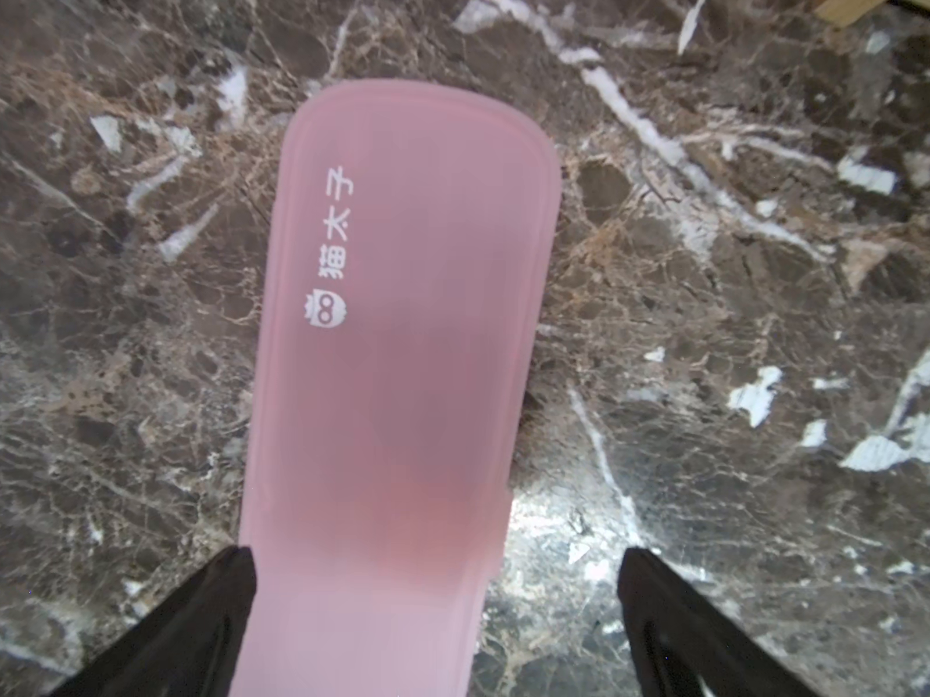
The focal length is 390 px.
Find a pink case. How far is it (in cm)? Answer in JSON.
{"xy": [421, 175], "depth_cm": 10.1}
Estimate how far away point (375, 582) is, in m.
0.117
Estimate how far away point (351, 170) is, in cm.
10.0
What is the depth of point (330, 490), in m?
0.112
